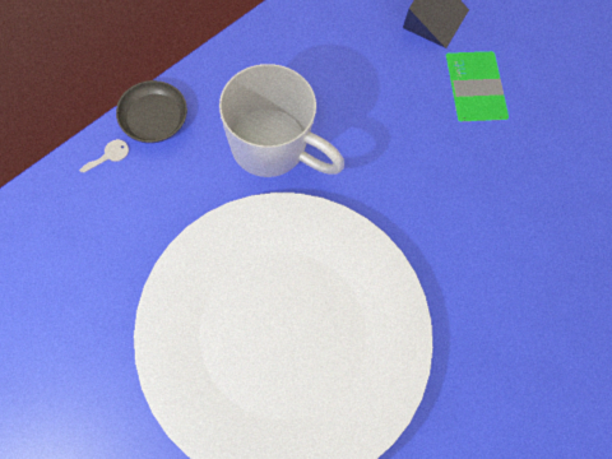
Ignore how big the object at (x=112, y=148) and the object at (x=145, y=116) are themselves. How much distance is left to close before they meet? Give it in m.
Approximately 0.008 metres.
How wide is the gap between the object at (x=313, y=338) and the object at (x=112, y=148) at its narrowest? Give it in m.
Approximately 0.108 metres.
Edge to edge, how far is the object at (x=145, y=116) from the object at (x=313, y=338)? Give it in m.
Approximately 0.093 metres.
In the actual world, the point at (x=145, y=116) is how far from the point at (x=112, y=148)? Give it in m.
Approximately 0.048 metres.
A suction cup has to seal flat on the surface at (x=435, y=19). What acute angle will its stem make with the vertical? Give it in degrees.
Approximately 30 degrees.
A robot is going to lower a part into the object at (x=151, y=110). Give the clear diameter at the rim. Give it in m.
Approximately 0.069 metres.
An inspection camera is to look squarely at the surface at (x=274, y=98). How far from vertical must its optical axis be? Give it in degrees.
Approximately 85 degrees.
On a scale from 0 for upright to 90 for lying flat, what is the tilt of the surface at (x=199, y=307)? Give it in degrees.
Approximately 75 degrees.
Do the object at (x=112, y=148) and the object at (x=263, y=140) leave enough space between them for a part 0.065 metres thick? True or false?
True.
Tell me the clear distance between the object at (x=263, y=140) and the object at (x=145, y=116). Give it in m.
Approximately 0.046 metres.
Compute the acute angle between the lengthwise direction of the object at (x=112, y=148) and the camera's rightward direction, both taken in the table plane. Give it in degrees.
Approximately 26 degrees.
